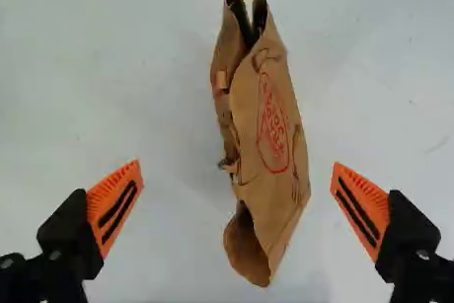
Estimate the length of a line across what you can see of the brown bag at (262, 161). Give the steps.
Actual size ≈ 32.0 cm
Endpoints: (251, 23), (272, 277)
Size in pixels = √((272 − 251)² + (277 − 23)²) = 255 px
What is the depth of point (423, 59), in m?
0.577
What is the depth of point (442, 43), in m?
0.574
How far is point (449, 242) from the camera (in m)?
0.607
